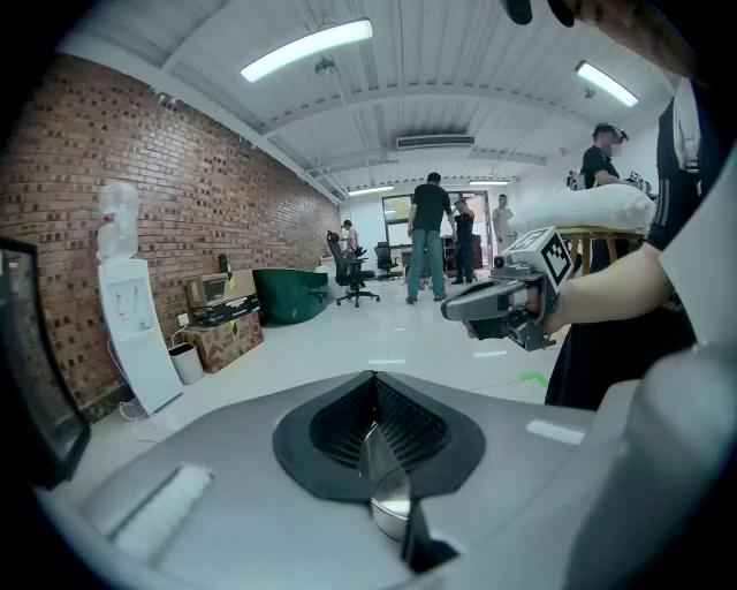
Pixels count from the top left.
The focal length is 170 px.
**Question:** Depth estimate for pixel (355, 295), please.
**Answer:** Approx. 2.73 m.

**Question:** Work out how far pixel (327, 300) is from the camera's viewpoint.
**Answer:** Approx. 2.72 m.

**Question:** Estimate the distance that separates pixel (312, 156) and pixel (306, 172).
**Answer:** Approx. 0.41 m.

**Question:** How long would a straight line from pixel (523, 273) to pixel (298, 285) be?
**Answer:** Approx. 2.04 m.

